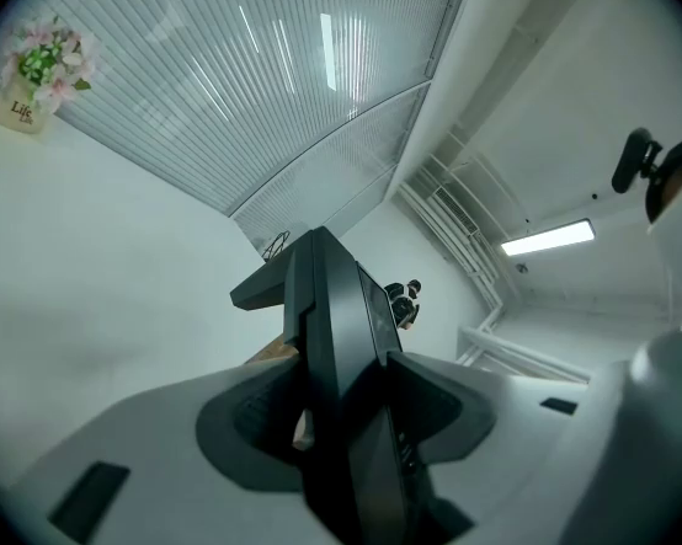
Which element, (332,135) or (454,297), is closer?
(332,135)

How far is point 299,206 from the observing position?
4.058ft

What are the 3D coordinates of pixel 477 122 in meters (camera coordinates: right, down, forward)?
(1.573, -1.715, 1.469)

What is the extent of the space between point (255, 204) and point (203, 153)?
420 mm

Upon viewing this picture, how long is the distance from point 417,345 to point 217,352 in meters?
3.224

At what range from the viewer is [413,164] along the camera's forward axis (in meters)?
2.094

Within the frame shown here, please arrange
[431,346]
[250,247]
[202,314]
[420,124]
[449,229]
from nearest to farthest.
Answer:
[202,314]
[250,247]
[420,124]
[449,229]
[431,346]

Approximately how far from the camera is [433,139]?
5.846ft

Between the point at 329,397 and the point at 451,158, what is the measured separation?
3053 millimetres

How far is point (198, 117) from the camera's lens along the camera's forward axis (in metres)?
0.360

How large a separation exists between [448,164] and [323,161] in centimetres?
227.3

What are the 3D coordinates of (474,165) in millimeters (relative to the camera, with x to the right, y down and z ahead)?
(1742, -1379, 1885)

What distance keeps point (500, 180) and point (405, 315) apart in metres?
2.060

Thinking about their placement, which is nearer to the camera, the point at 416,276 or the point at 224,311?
the point at 224,311

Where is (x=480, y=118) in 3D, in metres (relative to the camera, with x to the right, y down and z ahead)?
(1.576, -1.712, 1.396)

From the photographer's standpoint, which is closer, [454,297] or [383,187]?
[383,187]

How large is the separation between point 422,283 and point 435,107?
2464mm

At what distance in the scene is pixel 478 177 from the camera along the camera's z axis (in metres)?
1.973

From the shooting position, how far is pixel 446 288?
9.632ft

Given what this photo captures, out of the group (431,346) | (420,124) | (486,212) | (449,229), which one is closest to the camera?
(420,124)

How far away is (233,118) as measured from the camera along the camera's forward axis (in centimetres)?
44.3

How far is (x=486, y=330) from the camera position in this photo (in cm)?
250.8

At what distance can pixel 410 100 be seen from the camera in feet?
2.988
